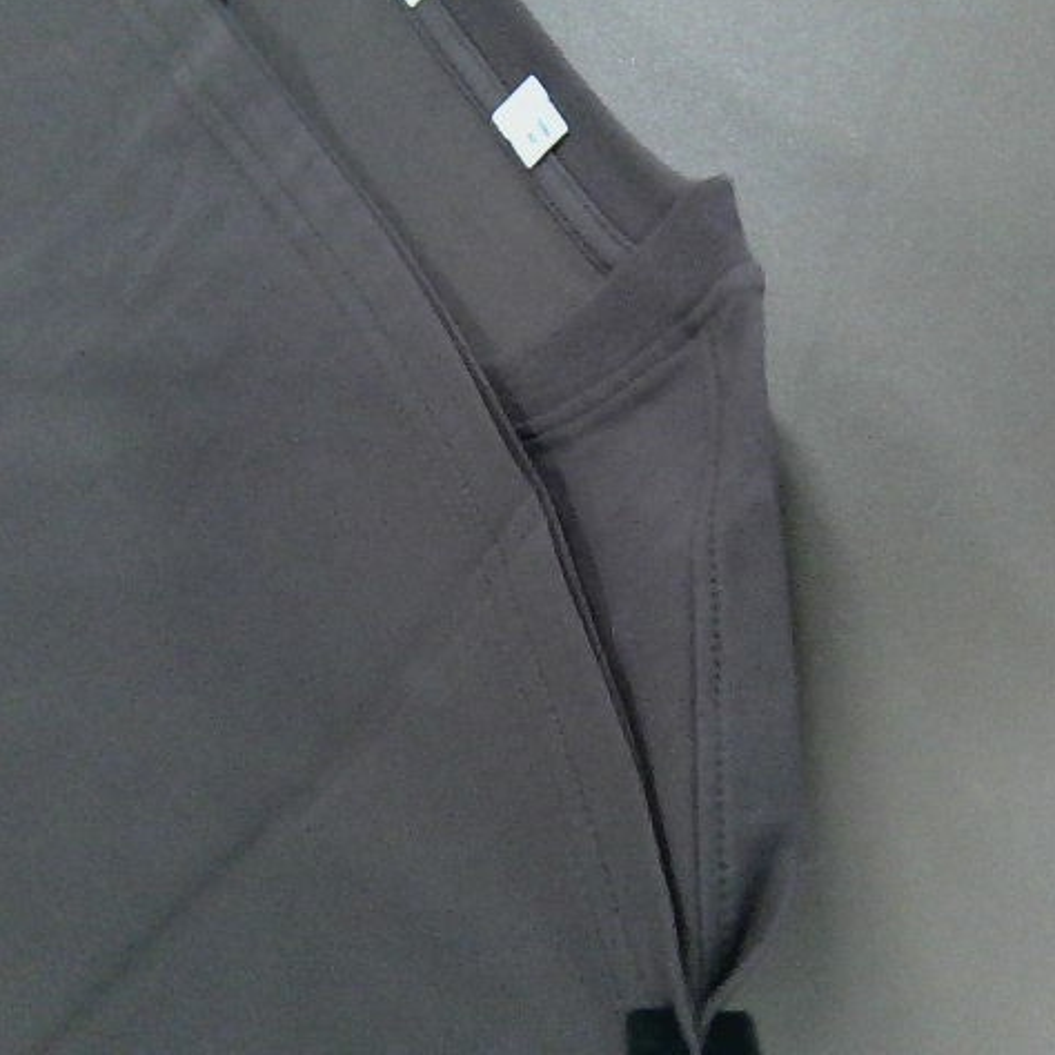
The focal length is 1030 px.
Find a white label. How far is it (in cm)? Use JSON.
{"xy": [524, 119], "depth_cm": 24.9}
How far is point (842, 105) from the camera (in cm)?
23.4
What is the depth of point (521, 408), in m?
0.24
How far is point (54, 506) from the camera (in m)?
0.27
